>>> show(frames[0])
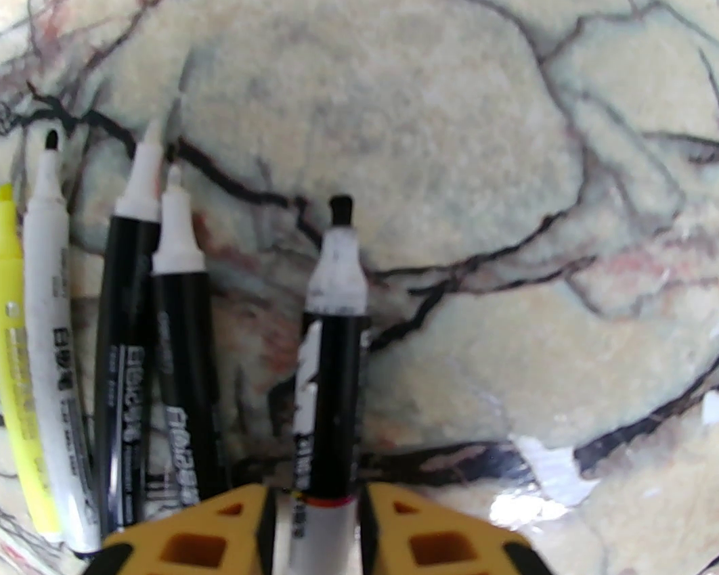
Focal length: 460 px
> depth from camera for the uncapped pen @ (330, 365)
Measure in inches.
3.4 inches
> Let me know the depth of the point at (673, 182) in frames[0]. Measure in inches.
3.8 inches
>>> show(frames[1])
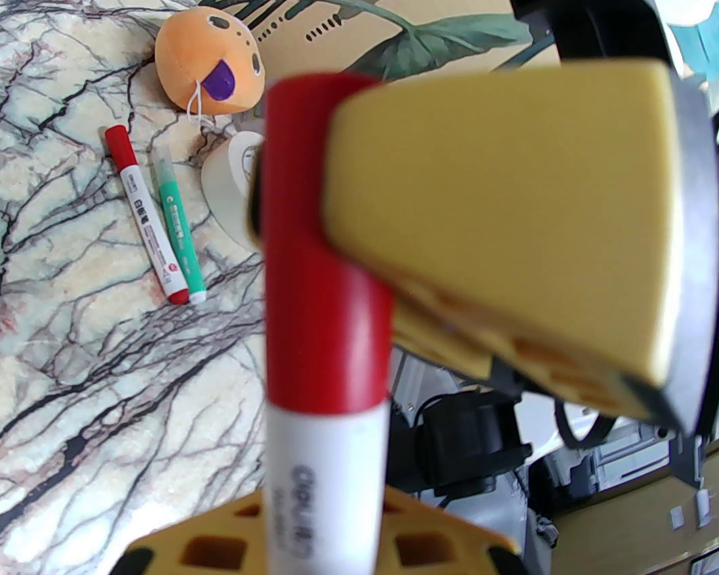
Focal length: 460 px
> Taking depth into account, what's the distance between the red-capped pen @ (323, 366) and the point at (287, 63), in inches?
24.1 inches
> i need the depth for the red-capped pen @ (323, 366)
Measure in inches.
1.9 inches
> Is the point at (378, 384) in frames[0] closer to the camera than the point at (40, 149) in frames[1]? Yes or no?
yes
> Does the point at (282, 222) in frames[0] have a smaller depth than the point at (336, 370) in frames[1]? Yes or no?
no
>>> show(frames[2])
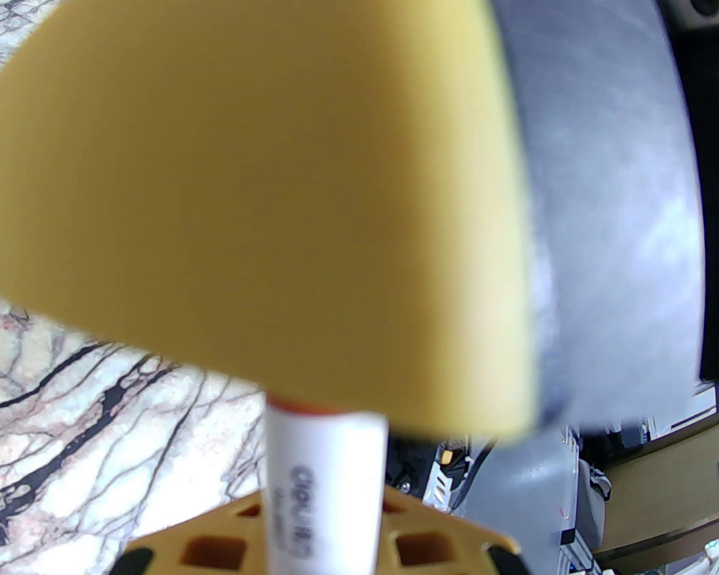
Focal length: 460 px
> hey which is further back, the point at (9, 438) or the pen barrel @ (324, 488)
the point at (9, 438)
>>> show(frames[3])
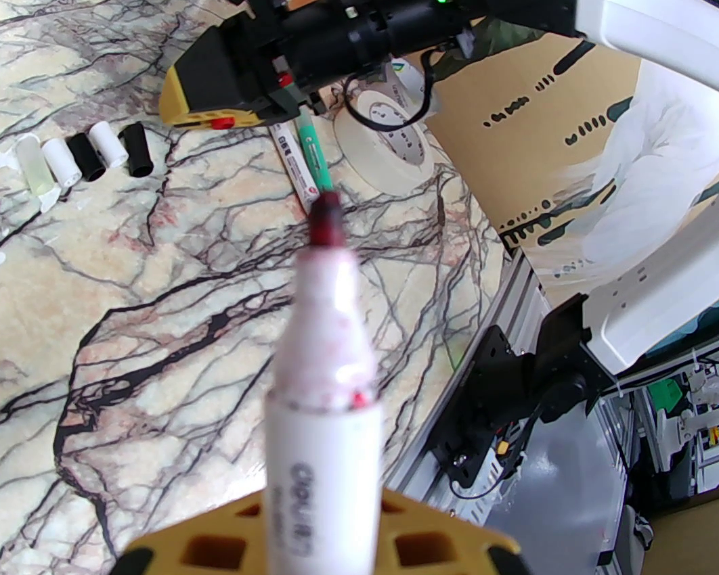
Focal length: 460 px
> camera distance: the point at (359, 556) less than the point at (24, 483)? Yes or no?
yes
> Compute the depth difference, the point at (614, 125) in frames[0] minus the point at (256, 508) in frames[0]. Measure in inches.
0.8 inches
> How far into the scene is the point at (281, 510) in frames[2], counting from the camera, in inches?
1.9 inches
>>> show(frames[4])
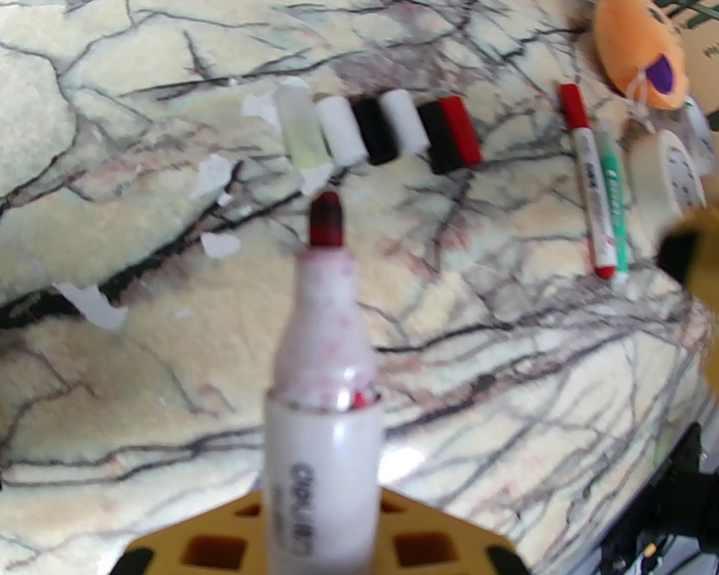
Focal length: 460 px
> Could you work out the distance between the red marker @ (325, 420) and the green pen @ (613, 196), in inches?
12.6 inches
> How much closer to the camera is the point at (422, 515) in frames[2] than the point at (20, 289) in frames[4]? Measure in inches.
2.5 inches
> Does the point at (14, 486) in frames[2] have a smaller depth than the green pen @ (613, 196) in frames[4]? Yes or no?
yes
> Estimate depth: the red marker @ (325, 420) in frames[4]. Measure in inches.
1.9 inches
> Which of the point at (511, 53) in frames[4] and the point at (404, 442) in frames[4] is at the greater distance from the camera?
the point at (511, 53) in frames[4]
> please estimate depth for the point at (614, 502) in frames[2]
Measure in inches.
98.2 inches
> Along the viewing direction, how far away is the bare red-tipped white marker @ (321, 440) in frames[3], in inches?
1.9 inches
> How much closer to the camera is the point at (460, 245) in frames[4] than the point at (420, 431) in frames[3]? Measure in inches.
5.4 inches
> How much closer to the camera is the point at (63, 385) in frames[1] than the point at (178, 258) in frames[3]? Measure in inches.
2.7 inches
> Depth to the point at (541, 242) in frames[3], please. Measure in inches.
26.0 inches
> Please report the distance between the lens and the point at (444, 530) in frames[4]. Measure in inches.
2.7 inches
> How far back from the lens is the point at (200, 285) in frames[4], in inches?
6.8 inches
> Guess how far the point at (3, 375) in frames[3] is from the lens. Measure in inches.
6.6 inches
